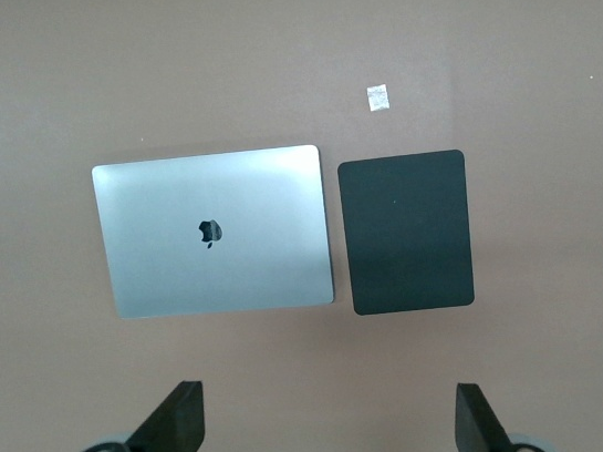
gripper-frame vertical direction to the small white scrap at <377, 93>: up
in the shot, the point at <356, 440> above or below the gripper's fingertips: below
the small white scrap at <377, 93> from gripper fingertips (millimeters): 442
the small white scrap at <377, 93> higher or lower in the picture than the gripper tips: higher
